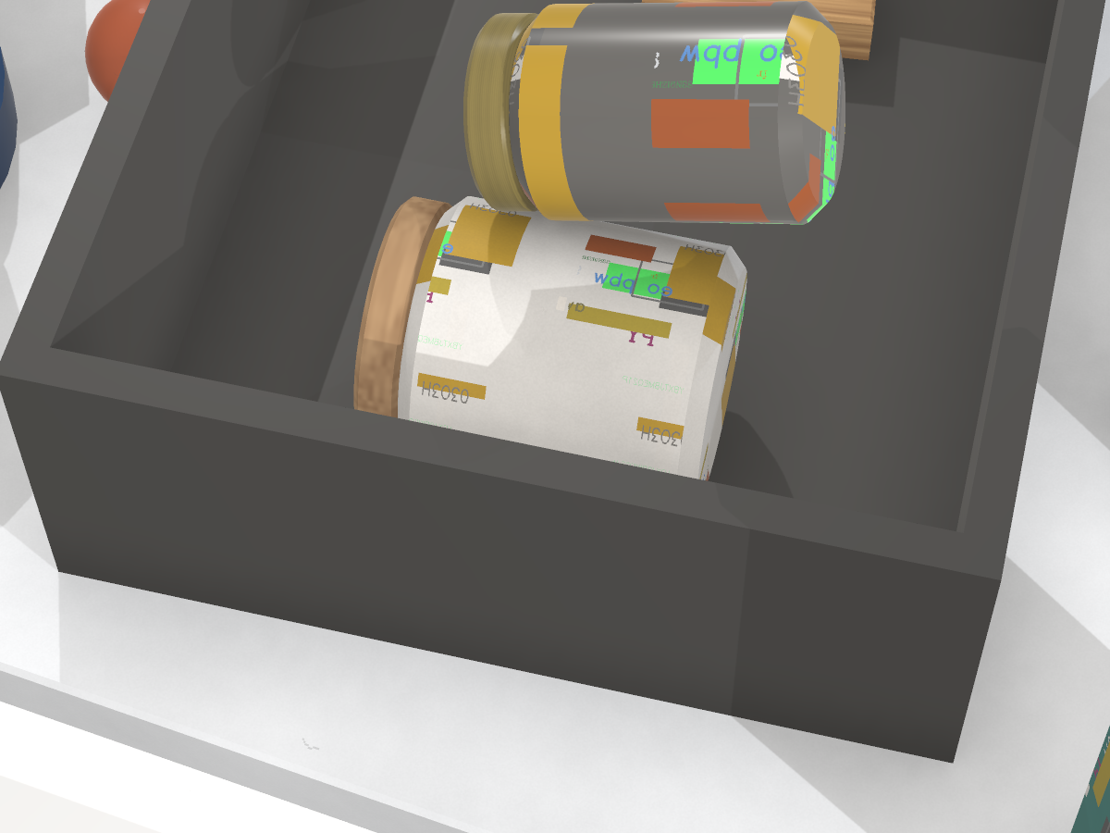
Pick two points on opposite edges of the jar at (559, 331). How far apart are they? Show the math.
Real size: about 12.2 cm
Endpoints: (368, 293), (733, 366)
Size in the image = sqrt((733 - 368)^2 + (366 - 293)^2) = 372 px
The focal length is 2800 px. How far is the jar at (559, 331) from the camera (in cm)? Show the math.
Depth = focal length * real size / size in the image = 2800 * 12.2 / 372 = 91.8 cm
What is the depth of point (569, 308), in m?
0.876
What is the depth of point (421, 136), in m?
1.023
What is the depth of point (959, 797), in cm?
88.5
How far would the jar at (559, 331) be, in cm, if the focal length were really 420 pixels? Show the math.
Depth = focal length * real size / size in the image = 420 * 12.2 / 372 = 13.8 cm
